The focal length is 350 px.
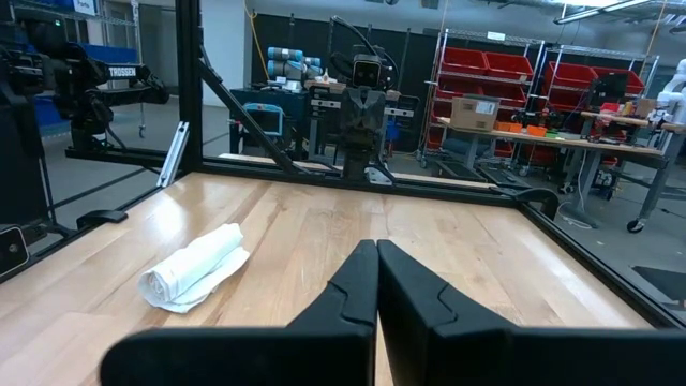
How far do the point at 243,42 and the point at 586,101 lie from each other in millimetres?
3648

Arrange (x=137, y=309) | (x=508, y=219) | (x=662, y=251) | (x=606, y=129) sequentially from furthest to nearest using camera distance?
1. (x=606, y=129)
2. (x=662, y=251)
3. (x=508, y=219)
4. (x=137, y=309)

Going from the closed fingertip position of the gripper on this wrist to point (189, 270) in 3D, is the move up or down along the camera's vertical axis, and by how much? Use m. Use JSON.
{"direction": "down", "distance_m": 0.059}

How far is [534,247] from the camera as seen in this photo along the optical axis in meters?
0.549

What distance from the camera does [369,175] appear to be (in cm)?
76.3

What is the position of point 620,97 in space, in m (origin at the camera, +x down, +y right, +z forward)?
(-0.949, 2.703, 3.369)

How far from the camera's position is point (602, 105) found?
10.924 feet

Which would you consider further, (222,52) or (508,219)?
(222,52)

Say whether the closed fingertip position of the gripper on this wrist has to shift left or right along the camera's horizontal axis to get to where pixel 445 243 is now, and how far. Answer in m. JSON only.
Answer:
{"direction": "right", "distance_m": 0.144}

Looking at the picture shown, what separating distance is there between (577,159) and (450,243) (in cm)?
351.4

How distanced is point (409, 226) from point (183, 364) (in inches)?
21.92

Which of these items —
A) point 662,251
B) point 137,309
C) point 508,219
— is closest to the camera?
point 137,309

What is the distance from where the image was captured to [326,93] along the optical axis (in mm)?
2346

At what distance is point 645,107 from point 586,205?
946 mm

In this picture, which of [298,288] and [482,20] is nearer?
[298,288]

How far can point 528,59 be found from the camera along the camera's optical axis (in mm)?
3527

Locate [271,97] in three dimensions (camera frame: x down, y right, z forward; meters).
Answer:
(-0.703, -0.522, 2.522)

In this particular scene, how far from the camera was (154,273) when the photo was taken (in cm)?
32.7

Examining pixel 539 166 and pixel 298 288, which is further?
pixel 539 166

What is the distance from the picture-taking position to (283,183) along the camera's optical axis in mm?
717

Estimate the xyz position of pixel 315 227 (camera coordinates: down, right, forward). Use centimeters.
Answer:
(5.2, -4.3, 53.5)

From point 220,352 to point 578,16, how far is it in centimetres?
466.8

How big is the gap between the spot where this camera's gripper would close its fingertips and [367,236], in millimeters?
419

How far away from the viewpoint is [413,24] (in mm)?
3619

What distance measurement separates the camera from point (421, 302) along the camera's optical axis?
0.067m

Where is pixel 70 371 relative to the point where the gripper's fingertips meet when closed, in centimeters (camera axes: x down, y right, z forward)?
(11.4, -21.5, 14.8)

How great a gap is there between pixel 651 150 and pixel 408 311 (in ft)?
11.806
